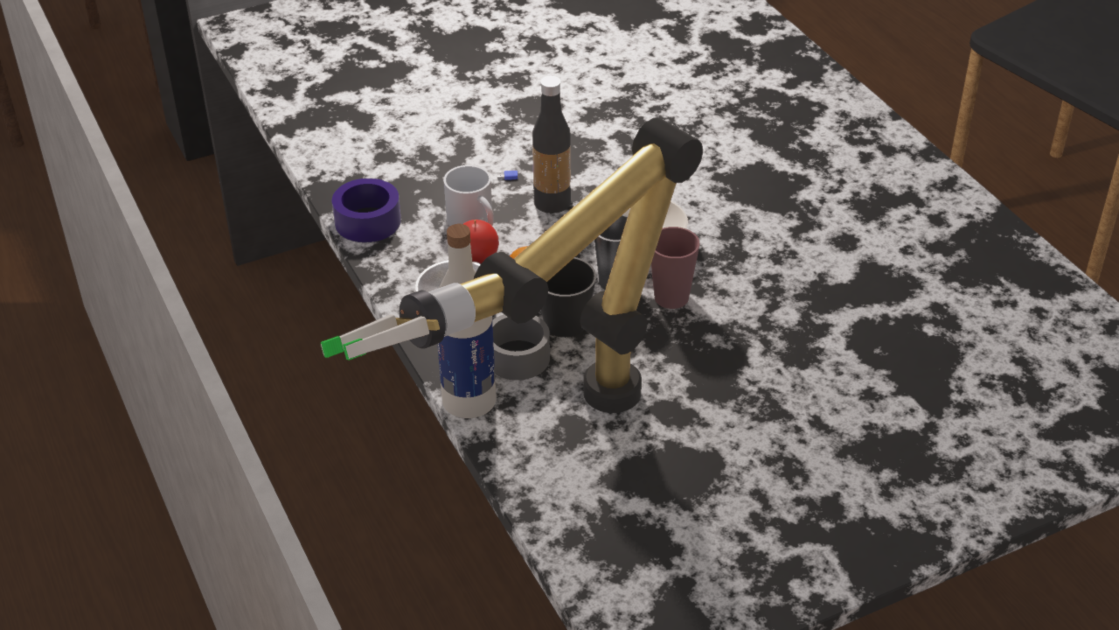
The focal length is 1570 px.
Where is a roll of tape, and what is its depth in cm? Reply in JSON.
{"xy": [366, 221], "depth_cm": 244.7}
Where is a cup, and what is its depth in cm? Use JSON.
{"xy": [674, 266], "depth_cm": 228.4}
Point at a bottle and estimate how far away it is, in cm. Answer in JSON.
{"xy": [467, 346], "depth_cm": 209.1}
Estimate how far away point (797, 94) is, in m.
2.78
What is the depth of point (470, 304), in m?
1.82
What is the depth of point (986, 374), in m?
2.24
